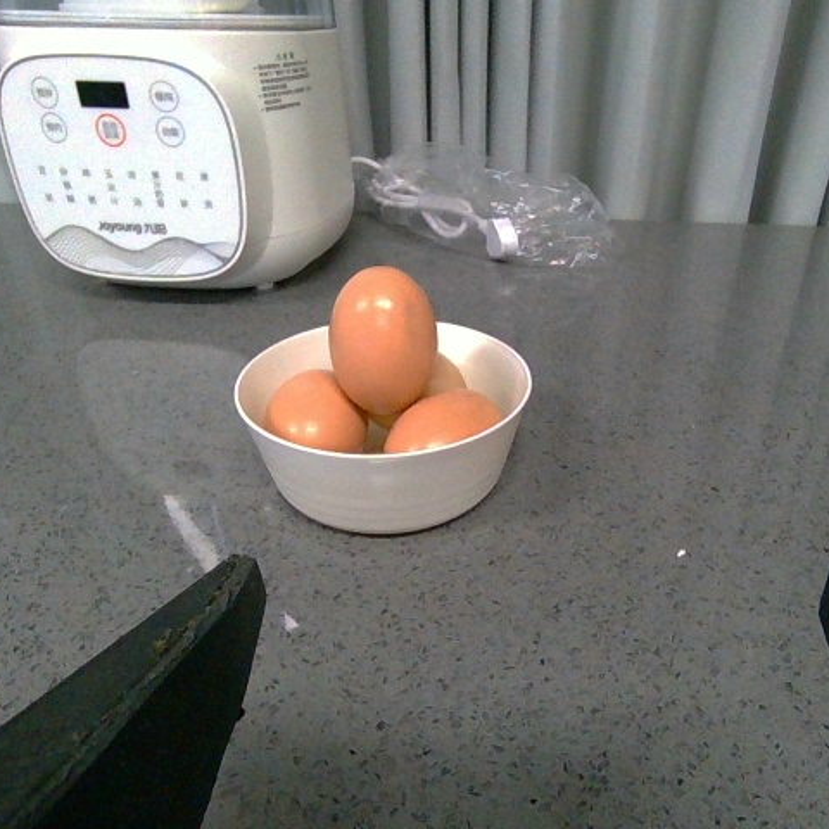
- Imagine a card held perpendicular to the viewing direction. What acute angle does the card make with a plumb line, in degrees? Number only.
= 30
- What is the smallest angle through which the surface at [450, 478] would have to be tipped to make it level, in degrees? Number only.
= 74
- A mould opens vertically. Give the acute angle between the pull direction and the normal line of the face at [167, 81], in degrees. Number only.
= 89
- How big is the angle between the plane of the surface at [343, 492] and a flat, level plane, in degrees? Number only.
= 75
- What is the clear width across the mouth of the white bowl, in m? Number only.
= 0.110
